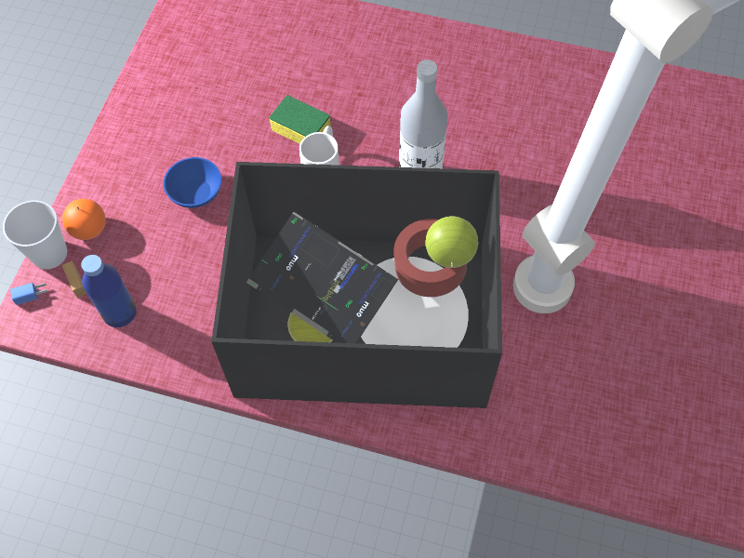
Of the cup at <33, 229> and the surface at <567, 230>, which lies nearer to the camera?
the surface at <567, 230>
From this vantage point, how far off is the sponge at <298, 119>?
approximately 169 centimeters
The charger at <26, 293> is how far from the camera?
approximately 155 centimeters
